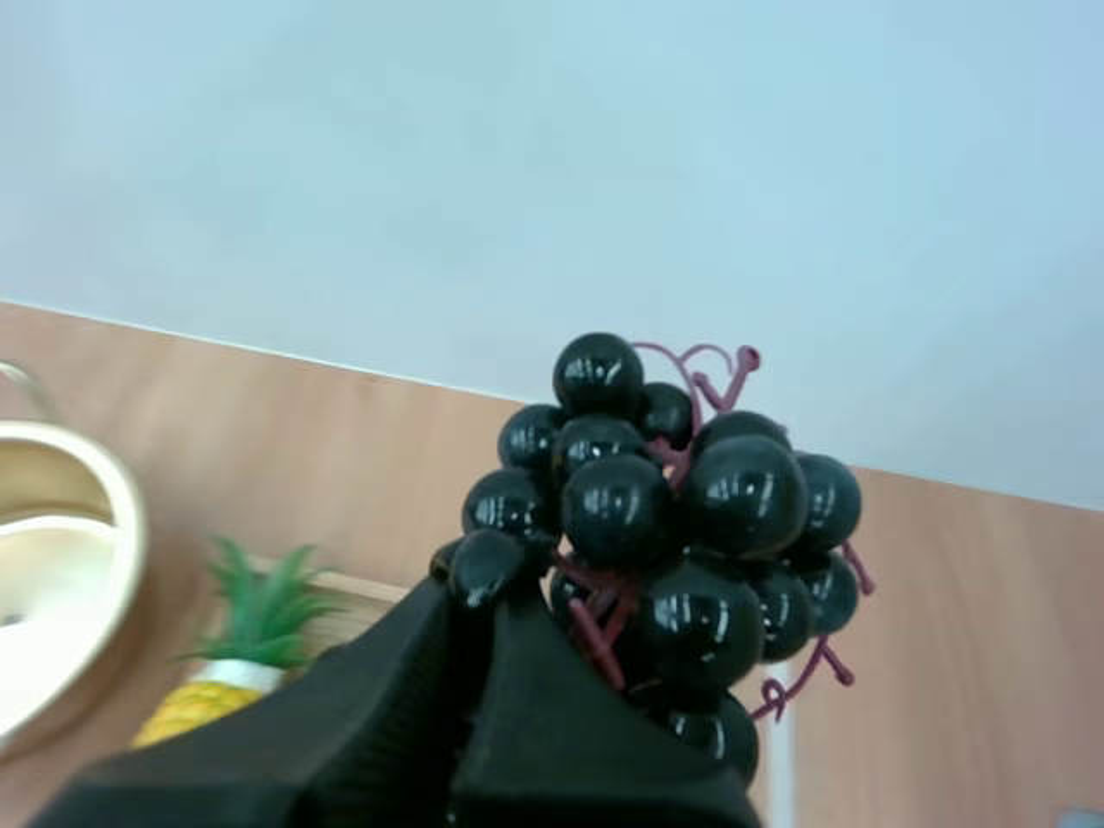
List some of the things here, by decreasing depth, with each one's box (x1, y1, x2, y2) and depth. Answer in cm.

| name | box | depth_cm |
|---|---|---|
| white round pot | [0, 362, 147, 761] | 36.5 |
| wooden cutting board | [207, 557, 409, 659] | 35.4 |
| yellow toy pineapple | [135, 538, 335, 747] | 29.8 |

